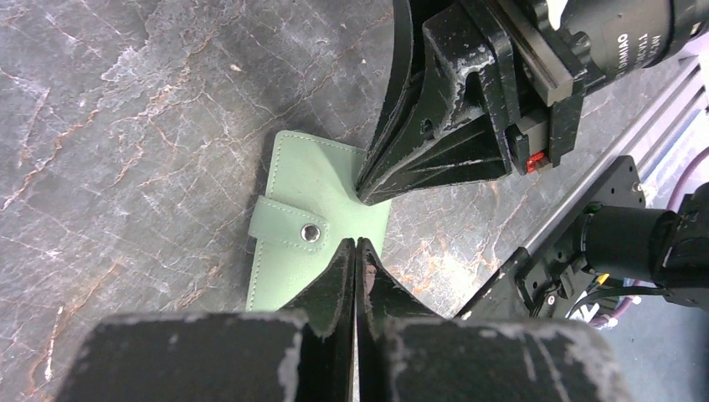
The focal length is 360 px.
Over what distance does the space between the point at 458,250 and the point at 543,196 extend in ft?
0.353

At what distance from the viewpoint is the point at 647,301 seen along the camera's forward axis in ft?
1.336

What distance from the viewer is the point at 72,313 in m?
0.167

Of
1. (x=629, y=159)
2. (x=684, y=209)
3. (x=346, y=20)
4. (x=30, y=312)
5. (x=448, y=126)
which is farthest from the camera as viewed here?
(x=629, y=159)

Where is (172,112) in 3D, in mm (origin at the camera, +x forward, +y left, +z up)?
(182, 91, 44)

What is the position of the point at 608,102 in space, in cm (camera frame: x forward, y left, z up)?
(35.9, -25.8, 9.9)

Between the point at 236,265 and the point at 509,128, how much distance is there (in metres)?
0.152

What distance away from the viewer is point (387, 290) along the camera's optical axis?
0.299 ft

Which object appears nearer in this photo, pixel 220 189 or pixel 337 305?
pixel 337 305

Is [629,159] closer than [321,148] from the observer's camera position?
No

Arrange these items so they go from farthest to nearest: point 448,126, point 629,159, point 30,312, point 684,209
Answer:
point 629,159 > point 684,209 > point 30,312 > point 448,126

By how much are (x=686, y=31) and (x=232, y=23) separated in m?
0.193

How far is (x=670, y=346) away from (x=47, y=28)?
2.132 feet

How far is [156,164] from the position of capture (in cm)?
18.0

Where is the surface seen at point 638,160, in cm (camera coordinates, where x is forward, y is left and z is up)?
(38.8, -31.2, 4.4)

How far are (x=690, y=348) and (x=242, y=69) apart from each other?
2.056 feet

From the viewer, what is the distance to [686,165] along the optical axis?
0.437 m

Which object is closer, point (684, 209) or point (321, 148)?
point (321, 148)

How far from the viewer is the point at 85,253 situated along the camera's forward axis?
16.8 centimetres

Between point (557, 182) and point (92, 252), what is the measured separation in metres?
0.347

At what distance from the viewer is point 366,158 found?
0.190 metres

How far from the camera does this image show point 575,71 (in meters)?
0.090

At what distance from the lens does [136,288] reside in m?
0.178
